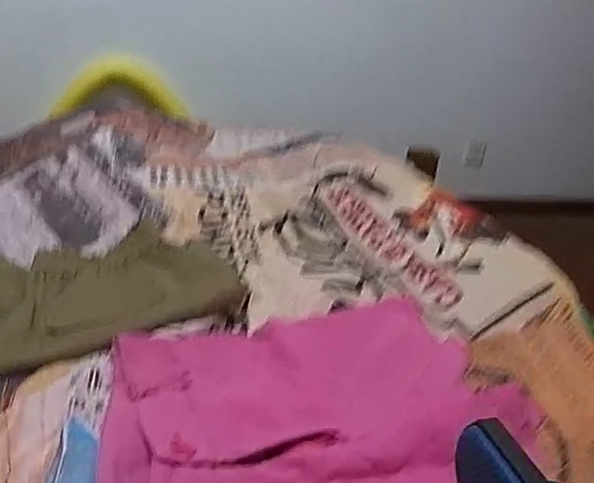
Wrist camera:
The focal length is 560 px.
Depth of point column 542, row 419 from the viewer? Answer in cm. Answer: about 46.1 cm
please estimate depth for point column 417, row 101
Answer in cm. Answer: about 183.7 cm
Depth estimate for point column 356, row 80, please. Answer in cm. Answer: about 173.9 cm
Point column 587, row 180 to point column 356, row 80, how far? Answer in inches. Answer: about 49.1 in
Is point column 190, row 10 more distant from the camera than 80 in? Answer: no
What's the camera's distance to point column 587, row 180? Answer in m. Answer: about 2.257 m
